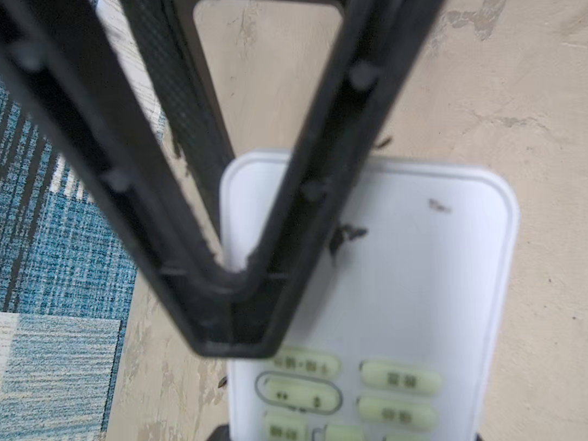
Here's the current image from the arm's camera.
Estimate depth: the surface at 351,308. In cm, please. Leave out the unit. 6.8
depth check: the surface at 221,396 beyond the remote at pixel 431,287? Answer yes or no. Yes.
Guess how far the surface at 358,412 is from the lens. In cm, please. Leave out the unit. 7.3
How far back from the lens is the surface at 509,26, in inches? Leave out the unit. 9.2
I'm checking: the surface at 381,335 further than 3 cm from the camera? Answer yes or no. Yes.
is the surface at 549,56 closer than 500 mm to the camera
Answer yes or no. Yes.
